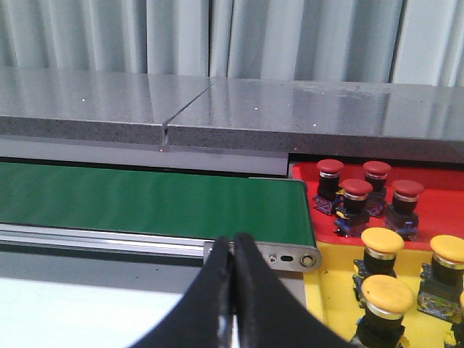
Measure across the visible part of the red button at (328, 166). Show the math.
Actual size ≈ 3.6 cm
Endpoints: (317, 166), (343, 166)
Size in pixels = 343 − 317 = 26 px
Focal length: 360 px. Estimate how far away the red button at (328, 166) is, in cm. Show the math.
Distance from the camera = focal length × actual size ÷ size in pixels = 360 × 3.6 ÷ 26 = 49.8 cm
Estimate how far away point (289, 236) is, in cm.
35.7
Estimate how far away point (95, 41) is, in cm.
126.4
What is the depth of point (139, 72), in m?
1.30
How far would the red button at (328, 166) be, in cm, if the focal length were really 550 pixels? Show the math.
Distance from the camera = focal length × actual size ÷ size in pixels = 550 × 3.6 ÷ 26 = 76.2 cm
